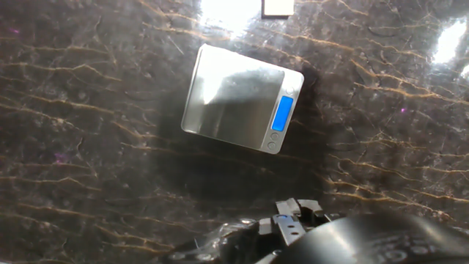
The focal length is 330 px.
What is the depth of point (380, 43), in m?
0.392
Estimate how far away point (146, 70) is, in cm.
39.0
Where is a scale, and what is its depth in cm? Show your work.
Pixel: (242, 98)
Opposite edges: (189, 86), (292, 113)
Span in the image = sqrt((292 - 189)**2 + (113 - 86)**2) = 106 px
Physical span ~ 12.9 cm
Depth = focal length * physical span / span in the image = 330 * 12.9 / 106 = 40.2 cm
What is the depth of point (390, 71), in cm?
40.2
